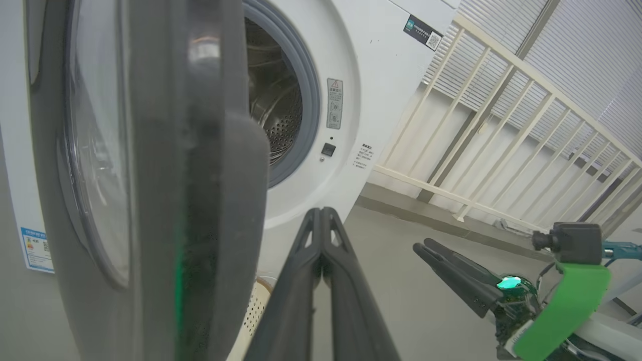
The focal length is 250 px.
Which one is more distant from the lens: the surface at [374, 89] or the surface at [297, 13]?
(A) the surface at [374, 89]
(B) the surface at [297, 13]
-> (A) the surface at [374, 89]
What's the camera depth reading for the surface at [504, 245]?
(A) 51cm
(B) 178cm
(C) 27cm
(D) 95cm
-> (B) 178cm
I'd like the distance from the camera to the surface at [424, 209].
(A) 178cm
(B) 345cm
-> (A) 178cm
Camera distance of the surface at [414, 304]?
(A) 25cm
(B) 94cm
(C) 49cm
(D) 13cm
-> (B) 94cm
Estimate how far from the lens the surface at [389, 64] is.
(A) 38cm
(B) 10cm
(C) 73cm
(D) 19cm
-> (A) 38cm
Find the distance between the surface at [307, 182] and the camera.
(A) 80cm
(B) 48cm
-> (B) 48cm
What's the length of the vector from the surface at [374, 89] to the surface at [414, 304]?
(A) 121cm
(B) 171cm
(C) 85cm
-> (C) 85cm
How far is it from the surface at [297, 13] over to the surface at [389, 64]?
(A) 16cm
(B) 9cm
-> (A) 16cm
